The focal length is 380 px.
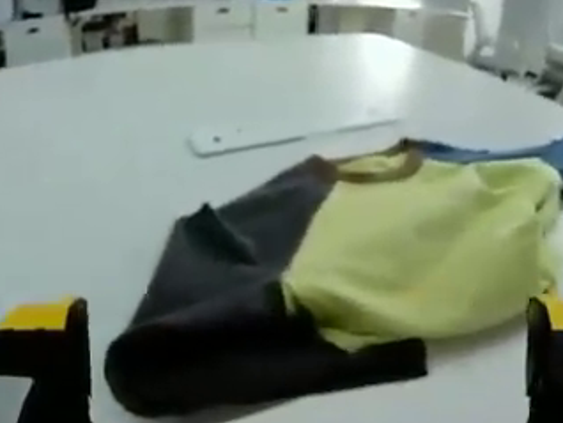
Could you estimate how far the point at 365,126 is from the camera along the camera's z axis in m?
0.47

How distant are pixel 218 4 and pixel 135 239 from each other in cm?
211.4

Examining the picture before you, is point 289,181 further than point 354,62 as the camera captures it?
No

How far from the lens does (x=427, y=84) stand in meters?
0.66

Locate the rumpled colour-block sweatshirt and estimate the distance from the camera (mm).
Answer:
(360, 268), 228 mm

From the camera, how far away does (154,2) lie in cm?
199.6

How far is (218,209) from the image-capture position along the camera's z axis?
311mm

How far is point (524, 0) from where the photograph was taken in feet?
11.45

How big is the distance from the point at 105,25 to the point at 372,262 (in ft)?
15.64

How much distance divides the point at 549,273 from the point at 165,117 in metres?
0.46

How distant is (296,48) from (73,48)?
1.66m

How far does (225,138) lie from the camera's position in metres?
0.42

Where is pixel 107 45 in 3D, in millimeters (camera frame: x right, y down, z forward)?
(-2143, -1898, 3852)

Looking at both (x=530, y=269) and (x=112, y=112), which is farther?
(x=112, y=112)

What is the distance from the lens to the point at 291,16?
2.20m

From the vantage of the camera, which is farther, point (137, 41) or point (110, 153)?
point (137, 41)

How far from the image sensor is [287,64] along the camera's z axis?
712 millimetres

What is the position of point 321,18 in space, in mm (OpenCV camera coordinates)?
(376, -1851, 3276)
